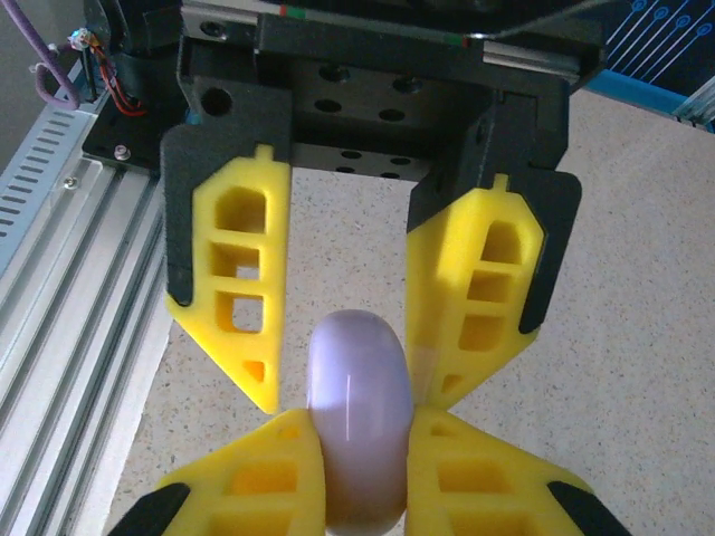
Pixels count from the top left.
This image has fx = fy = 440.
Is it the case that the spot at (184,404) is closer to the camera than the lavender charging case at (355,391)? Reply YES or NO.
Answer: NO
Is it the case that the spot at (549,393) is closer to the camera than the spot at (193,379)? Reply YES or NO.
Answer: NO
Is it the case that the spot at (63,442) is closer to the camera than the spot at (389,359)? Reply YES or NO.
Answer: NO
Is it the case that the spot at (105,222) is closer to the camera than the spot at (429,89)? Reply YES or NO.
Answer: NO
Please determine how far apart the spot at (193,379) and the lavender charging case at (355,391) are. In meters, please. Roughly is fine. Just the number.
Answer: 0.29
